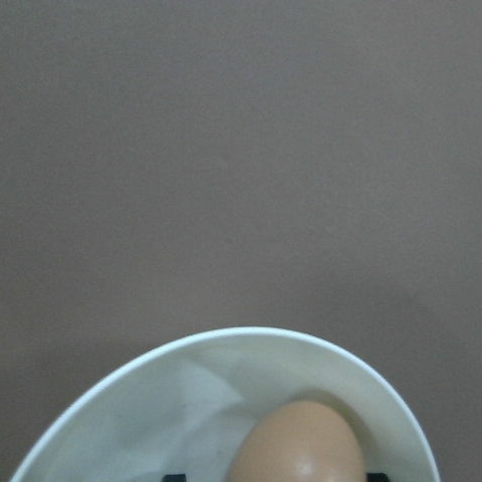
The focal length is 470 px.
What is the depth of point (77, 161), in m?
0.155
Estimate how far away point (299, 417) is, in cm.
14.3
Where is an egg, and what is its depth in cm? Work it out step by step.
Location: (303, 442)
Edges: (243, 441), (356, 441)
Size in pixels = 356 - 243 = 113 px
True size ≈ 3.5 cm
Depth = focal length × true size / size in pixels = 470 × 3.5 / 113 = 14.6 cm
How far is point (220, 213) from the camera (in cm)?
16.9
